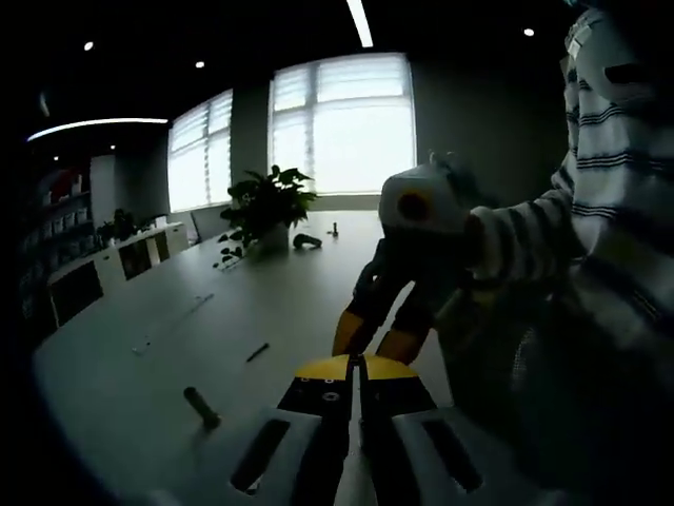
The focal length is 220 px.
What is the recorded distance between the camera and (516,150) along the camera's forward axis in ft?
5.933

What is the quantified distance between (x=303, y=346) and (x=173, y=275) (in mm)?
696

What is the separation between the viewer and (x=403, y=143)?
2166 millimetres

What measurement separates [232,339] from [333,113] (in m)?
2.556

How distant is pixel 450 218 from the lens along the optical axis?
0.509ft

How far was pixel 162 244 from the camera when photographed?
2.294 metres

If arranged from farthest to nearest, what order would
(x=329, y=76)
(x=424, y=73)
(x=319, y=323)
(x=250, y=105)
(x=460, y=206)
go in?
1. (x=250, y=105)
2. (x=329, y=76)
3. (x=424, y=73)
4. (x=319, y=323)
5. (x=460, y=206)

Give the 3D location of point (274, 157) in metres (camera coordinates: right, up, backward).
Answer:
(-0.960, 1.242, -2.455)

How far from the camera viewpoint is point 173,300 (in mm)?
492

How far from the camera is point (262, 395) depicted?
25.4 cm

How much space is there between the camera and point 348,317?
0.163 m

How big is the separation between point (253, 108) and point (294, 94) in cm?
58.9

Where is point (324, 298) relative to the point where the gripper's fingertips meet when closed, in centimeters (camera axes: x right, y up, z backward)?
(-6.8, -3.8, -40.7)

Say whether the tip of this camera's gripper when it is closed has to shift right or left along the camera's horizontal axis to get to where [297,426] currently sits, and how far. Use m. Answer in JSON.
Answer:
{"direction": "left", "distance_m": 0.020}

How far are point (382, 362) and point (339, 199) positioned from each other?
8.138 feet

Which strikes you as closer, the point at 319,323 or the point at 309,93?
the point at 319,323

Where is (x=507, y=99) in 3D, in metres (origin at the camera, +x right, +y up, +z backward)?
(1.797, 1.837, -1.624)

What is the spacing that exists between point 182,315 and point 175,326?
0.049 metres

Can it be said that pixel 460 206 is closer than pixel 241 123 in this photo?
Yes

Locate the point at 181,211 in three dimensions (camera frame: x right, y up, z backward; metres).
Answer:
(-2.967, 0.815, -3.012)

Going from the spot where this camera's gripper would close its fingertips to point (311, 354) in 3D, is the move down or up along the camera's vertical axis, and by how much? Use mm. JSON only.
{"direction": "down", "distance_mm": 102}

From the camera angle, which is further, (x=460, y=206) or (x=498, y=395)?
(x=498, y=395)

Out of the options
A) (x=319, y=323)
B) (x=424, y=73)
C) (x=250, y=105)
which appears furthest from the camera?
(x=250, y=105)

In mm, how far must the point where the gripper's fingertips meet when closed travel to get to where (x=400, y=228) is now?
111

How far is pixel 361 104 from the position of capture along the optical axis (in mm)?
2087

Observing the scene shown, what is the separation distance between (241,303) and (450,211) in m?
0.513

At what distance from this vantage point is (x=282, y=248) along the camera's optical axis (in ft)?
3.063
